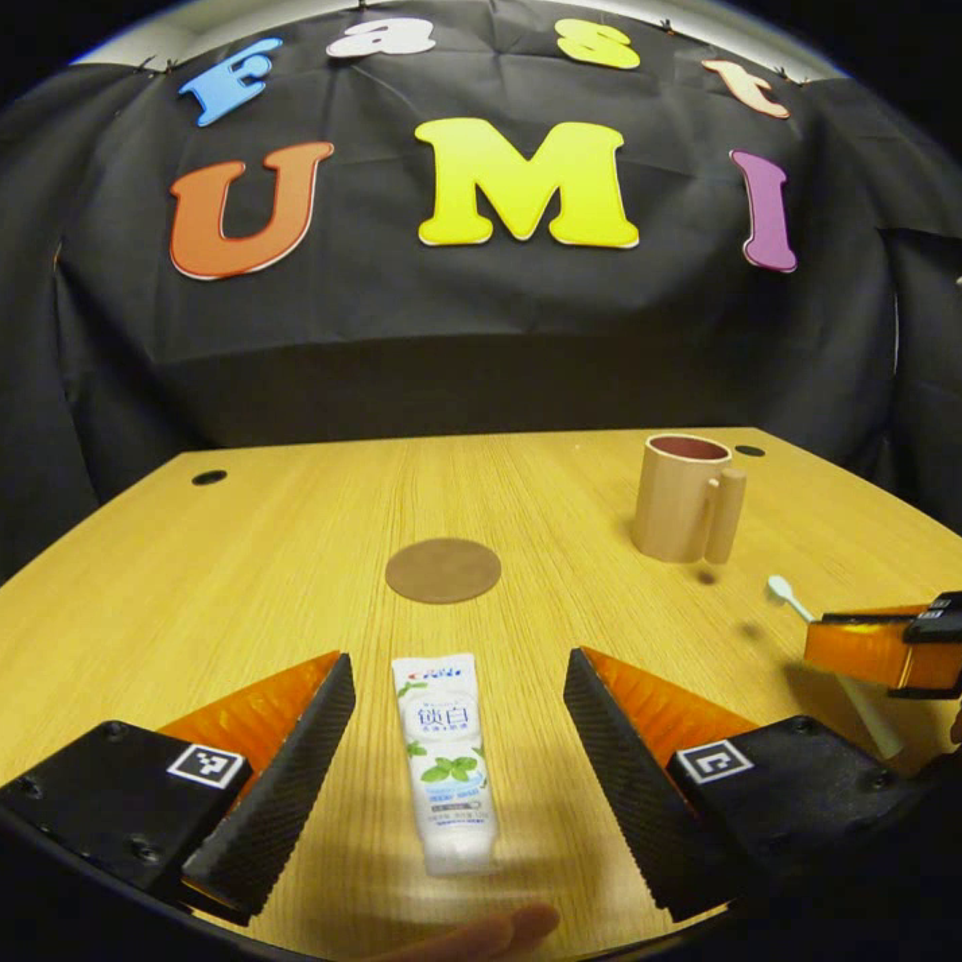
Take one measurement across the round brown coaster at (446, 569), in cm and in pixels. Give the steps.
Physical size ~ 9.0 cm
Edge pixels: (386, 570), (500, 570)
Apparent size = 500 - 386 = 114 px
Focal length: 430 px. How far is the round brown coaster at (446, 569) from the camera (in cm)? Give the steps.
Depth = focal length * physical size / apparent size = 430 * 9.0 / 114 = 33.9 cm
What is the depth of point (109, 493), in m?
0.58
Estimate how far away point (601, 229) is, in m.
0.53
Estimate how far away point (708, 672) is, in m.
0.20
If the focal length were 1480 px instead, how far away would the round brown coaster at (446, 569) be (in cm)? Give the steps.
Depth = focal length * physical size / apparent size = 1480 * 9.0 / 114 = 116.8 cm
